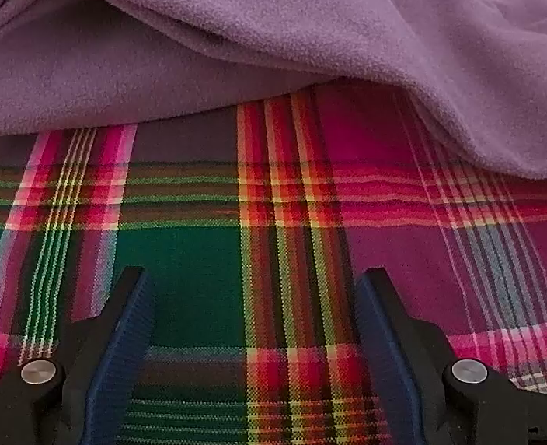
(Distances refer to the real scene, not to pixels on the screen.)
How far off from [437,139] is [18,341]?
150 millimetres

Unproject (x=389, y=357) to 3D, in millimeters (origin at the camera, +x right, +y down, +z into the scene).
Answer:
(23, 27, 91)

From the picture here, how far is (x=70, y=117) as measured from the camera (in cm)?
14.9

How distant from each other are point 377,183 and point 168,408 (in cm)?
9.4

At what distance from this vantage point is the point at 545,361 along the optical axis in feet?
0.387

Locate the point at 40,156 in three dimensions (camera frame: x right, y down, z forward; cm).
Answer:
(-8.3, -2.1, 15.6)

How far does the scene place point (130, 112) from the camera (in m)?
0.156

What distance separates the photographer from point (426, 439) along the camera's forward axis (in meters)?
0.070

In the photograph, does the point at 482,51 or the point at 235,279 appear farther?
the point at 482,51

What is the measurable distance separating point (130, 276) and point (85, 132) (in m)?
0.077

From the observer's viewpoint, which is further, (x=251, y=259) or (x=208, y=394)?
(x=251, y=259)

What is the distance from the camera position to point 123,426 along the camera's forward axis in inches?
4.20

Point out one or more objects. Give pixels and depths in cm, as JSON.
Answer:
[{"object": "purple fleece garment", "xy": [341, 25], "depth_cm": 13.4}, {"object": "plaid bed cover", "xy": [186, 243], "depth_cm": 13.9}]

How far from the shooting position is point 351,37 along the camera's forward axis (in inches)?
5.16

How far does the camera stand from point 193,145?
0.162 m

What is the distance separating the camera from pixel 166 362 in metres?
0.117

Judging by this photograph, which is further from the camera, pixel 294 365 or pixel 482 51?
pixel 482 51
